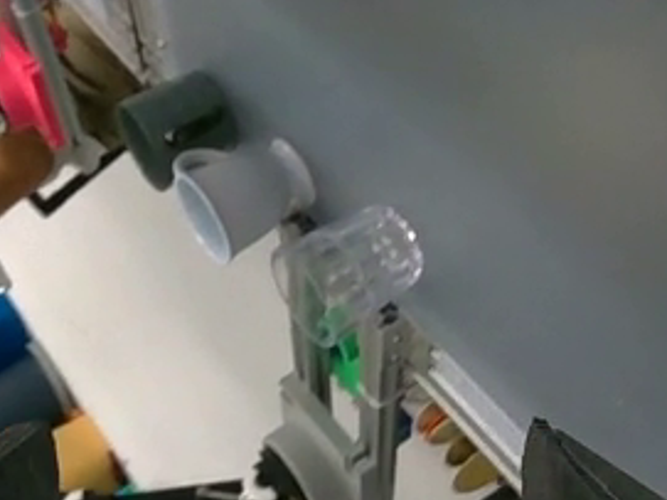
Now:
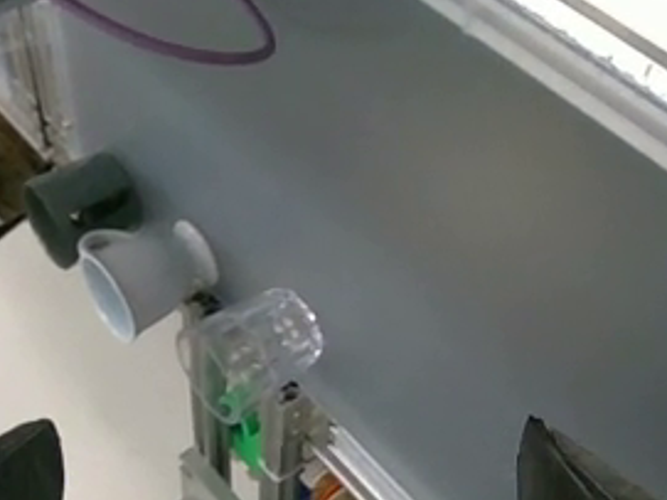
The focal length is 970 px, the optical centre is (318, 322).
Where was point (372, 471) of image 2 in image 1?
[476, 399]
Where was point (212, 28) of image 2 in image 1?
out of view
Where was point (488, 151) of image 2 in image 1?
[601, 44]
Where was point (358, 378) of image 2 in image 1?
[459, 299]
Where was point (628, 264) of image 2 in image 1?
out of view
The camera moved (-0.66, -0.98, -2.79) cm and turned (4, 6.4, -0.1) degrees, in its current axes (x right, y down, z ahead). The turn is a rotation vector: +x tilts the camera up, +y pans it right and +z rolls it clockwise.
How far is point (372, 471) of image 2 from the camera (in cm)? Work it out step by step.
Same point in image 1: (476, 399)
Lens distortion: small
With the camera's turn undone = (476, 399) rotated by (-4, -6.4, 0.1) degrees = (367, 467)
Disparity in x = 367 - 372 = -5 px, too small to triangulate
Depth ≈ 81.6 cm
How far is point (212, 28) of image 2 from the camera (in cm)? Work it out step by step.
Same point in image 1: out of view, so can't triangulate
Depth ≈ 67.1 cm
